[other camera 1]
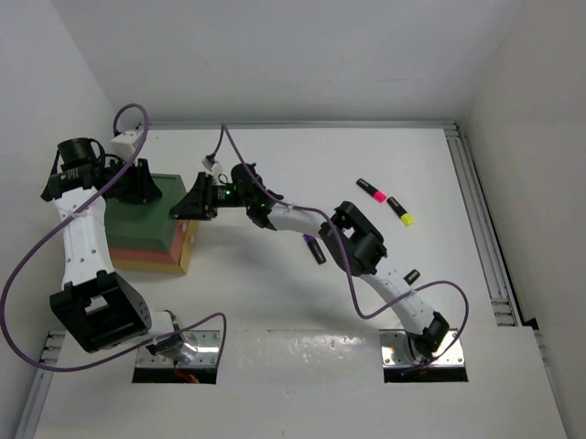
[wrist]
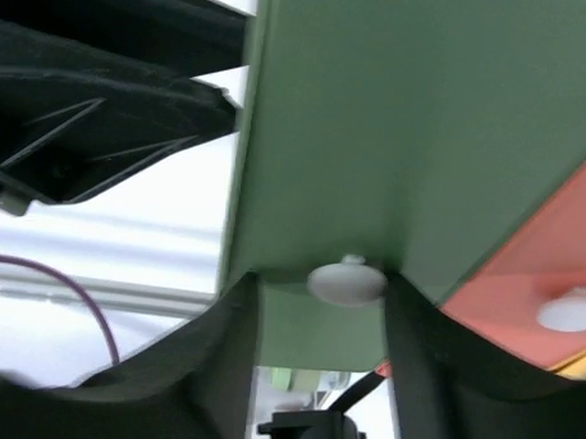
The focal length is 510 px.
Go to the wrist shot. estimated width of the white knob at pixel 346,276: 2.2 cm
